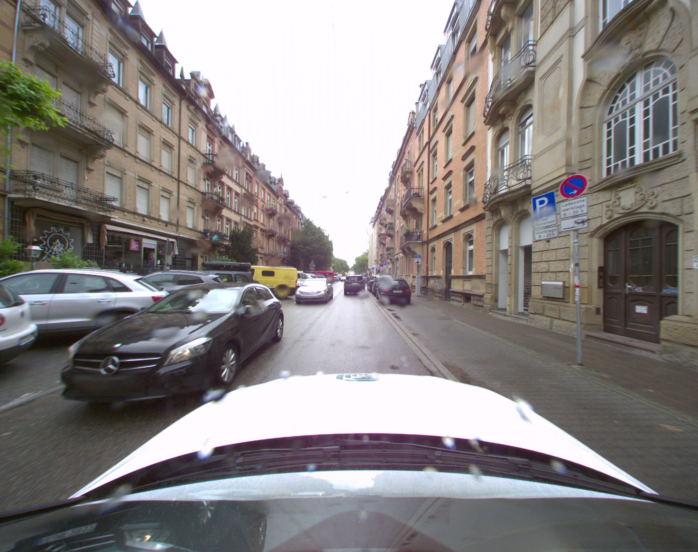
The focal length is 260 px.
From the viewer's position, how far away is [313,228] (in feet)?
182

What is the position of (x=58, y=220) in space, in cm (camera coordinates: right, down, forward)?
(-1413, -256, 1247)

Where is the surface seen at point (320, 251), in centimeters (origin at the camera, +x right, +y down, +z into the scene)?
(-694, -468, 5427)

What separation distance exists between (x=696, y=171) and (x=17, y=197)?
2056cm

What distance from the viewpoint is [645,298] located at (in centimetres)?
535

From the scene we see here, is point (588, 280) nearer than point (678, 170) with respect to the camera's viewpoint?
No

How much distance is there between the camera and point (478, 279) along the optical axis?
38.8 ft

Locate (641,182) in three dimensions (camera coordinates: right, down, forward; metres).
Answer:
(5.74, -1.81, 5.22)

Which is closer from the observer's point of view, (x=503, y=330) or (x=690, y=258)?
(x=690, y=258)

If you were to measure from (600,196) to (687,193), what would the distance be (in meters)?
1.77

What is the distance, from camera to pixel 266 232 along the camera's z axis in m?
42.2

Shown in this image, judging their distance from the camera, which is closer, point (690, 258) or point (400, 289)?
point (690, 258)

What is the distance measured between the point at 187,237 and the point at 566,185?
24.9 m

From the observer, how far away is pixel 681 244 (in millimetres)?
4562

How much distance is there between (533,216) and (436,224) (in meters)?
12.7

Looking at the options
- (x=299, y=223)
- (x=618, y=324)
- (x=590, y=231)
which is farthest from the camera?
(x=299, y=223)

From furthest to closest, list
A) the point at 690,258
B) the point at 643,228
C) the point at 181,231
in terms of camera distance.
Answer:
1. the point at 181,231
2. the point at 643,228
3. the point at 690,258

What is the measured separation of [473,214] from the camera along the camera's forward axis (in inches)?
487

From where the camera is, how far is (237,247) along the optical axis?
25028mm

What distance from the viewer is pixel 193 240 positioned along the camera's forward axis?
910 inches

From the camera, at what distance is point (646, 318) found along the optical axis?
5345mm

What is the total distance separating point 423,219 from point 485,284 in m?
11.0

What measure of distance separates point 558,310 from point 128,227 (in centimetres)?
2229
